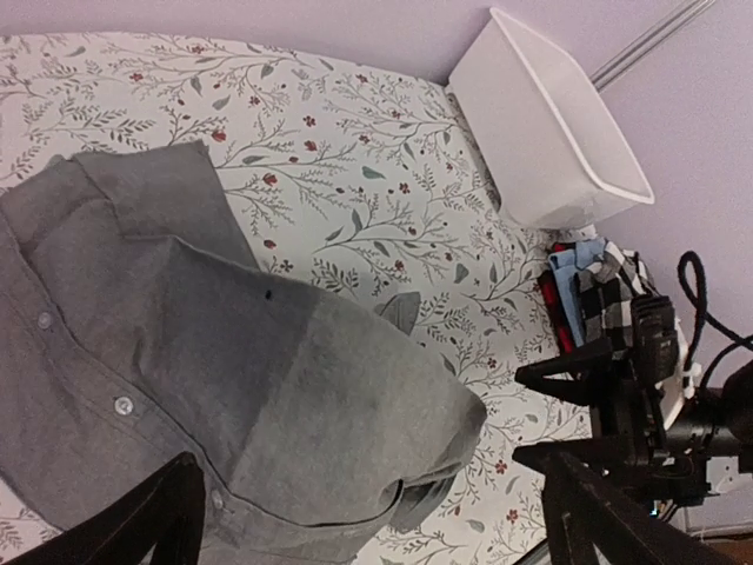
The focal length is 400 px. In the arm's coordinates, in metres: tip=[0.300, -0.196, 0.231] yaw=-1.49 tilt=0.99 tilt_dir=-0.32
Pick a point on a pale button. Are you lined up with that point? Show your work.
Pale button: pixel (124, 405)
Going straight down, the gripper lands at: (222, 452)
Offset right in the image ≈ -0.079 m
Offset up in the image ≈ 0.024 m
Image right, in the arm's axes = (cos(yaw), sin(yaw)) = (cos(-1.49), sin(-1.49)) = (0.081, -0.997)
Image up, in the arm's axes = (-sin(yaw), cos(yaw)) = (0.997, 0.081)
Move = offset right × image right + offset up × image up = -0.079 × (0.081, -0.997) + 0.024 × (0.997, 0.081) = (0.018, 0.081) m
Goal = tip + move = (0.300, -0.196) + (0.018, 0.081) = (0.318, -0.115) m
Length of the move = √(0.018² + 0.081²) = 0.083 m
Lined up (within 0.02 m)? 0.083 ≥ 0.02, so no
